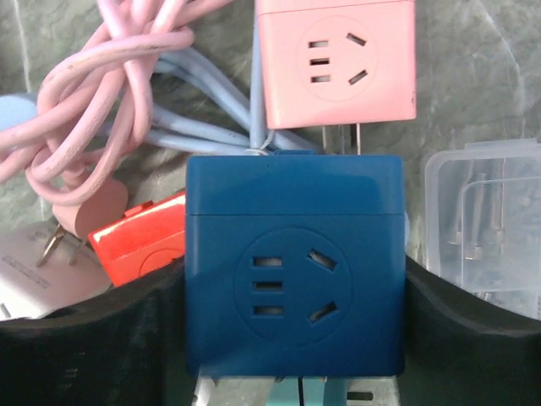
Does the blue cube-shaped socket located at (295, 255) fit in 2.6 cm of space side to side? no
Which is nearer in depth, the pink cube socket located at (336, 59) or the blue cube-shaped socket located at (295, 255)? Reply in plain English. That would be the blue cube-shaped socket.
